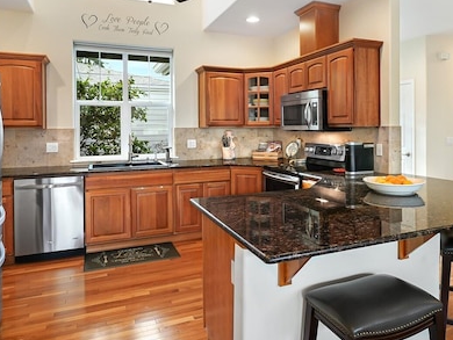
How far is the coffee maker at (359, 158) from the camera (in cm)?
338.1
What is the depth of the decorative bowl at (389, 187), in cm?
218.9
